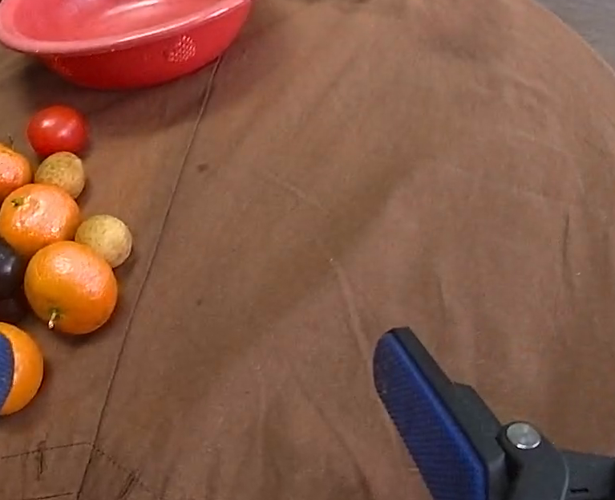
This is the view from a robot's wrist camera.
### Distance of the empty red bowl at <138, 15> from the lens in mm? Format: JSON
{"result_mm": 331}

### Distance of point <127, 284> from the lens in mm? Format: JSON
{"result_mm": 199}

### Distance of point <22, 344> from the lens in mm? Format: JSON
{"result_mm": 155}

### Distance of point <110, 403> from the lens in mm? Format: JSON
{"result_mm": 168}

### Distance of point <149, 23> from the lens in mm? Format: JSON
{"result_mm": 325}

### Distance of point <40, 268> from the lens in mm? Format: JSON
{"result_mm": 163}

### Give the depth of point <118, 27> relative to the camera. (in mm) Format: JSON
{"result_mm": 320}

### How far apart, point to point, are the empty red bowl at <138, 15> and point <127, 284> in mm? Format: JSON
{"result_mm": 242}

